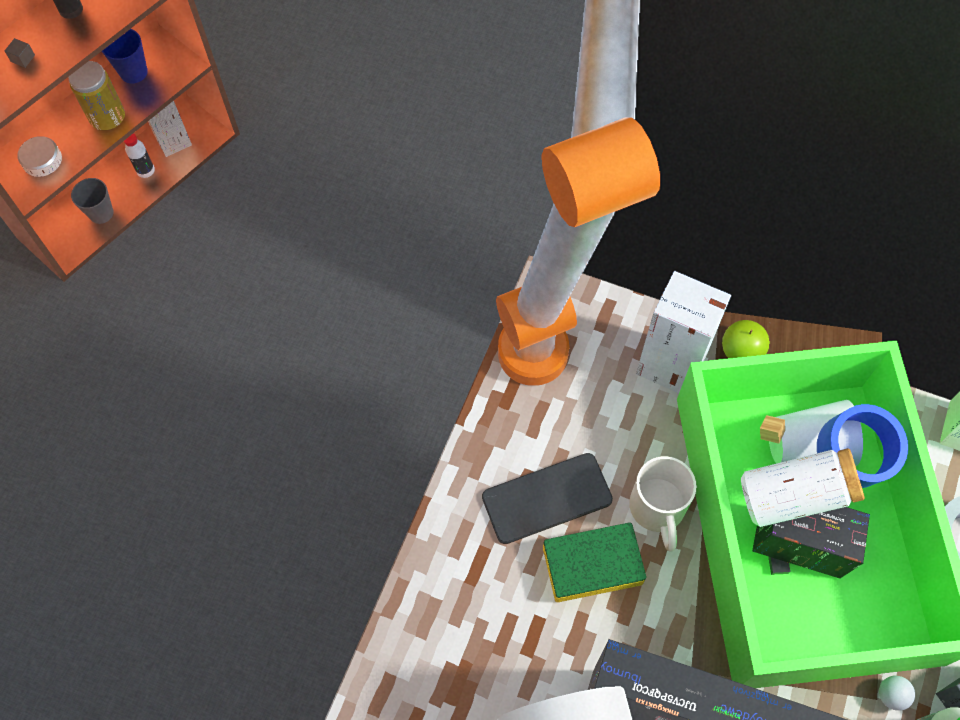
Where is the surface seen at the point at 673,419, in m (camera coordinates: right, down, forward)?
(0.257, 0.079, 1.511)

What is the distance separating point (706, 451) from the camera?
1378 millimetres

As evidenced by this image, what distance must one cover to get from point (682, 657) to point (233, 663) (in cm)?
119.1

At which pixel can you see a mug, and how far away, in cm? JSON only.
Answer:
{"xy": [662, 493], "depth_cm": 146.5}

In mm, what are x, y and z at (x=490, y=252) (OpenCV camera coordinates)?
(25, -251, 2664)

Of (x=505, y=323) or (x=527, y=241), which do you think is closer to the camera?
(x=505, y=323)

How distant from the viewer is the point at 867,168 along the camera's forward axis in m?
1.552

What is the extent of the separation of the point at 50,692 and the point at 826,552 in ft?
5.312

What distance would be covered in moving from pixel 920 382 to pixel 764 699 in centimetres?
100.0

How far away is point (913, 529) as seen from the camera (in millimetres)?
1402

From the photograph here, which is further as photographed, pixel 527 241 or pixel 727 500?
pixel 527 241

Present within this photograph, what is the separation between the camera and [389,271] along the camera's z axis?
2.647 m

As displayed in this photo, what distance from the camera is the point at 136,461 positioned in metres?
2.462

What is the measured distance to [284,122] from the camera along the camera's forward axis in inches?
111.10

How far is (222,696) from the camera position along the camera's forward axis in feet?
7.409

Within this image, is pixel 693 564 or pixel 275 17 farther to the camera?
pixel 275 17

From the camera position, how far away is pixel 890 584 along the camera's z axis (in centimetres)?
141.4

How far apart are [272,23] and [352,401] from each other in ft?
3.567
